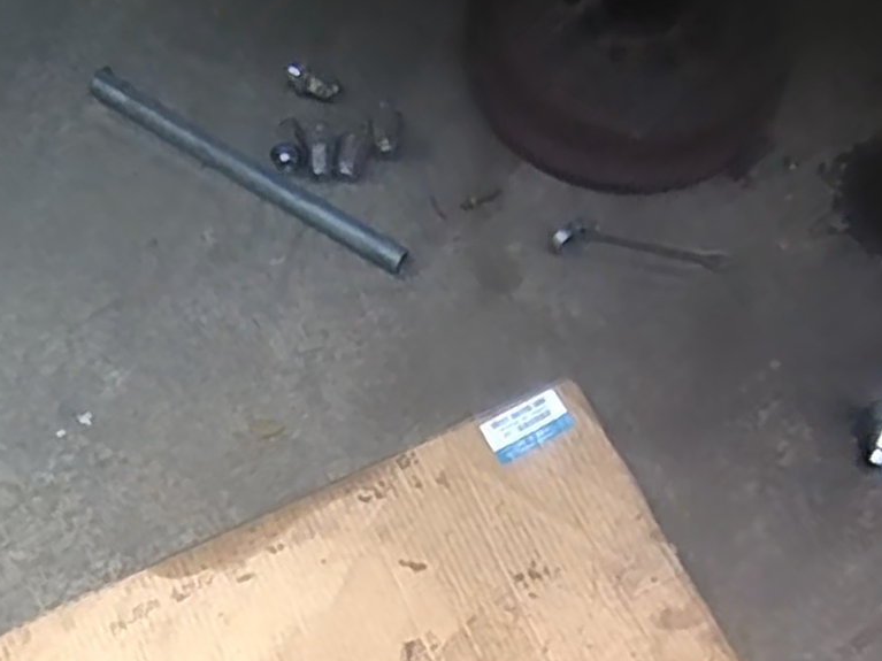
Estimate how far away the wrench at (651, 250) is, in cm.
73.9
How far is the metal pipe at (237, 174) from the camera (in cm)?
76.1
